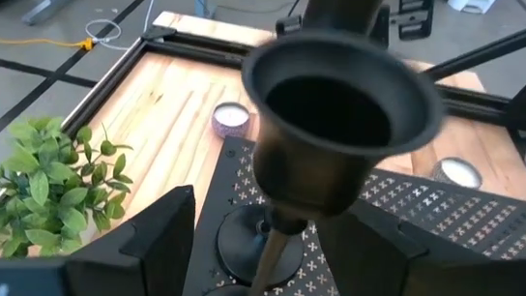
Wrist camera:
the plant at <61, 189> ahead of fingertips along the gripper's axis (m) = 0.15
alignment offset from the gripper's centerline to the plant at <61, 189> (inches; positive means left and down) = [6, 3]
